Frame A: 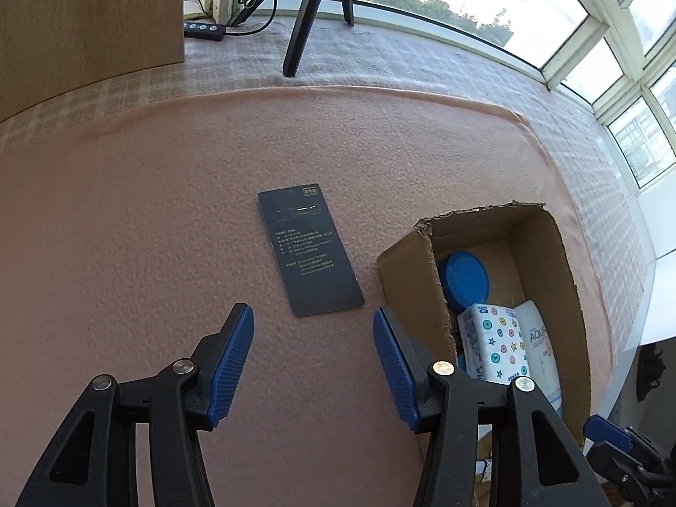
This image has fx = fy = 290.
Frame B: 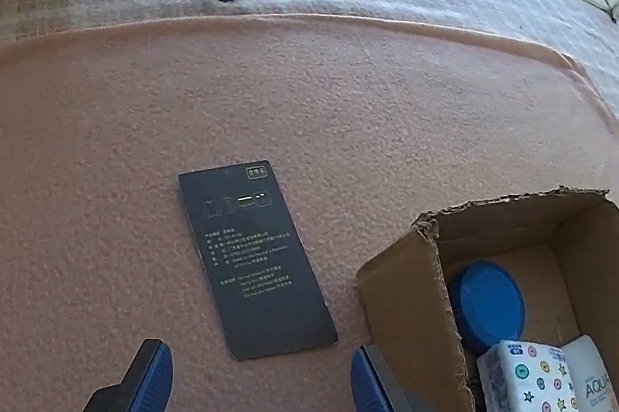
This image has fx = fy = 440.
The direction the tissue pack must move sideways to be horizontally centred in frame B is left.
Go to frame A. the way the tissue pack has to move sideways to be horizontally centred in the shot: left.
